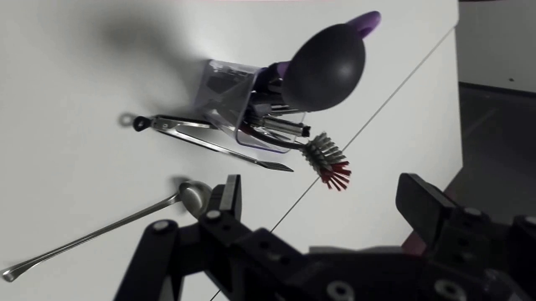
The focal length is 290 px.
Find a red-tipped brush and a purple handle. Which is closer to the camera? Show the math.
Red-tipped brush: pixel (323, 154), depth ≈ 39.2 cm
Purple handle: pixel (365, 22), depth ≈ 26.4 cm
Comparison: 26.4 < 39.2
Closer to the camera: purple handle
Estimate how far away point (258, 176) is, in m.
0.631
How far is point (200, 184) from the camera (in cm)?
50.5
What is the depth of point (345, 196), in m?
0.857
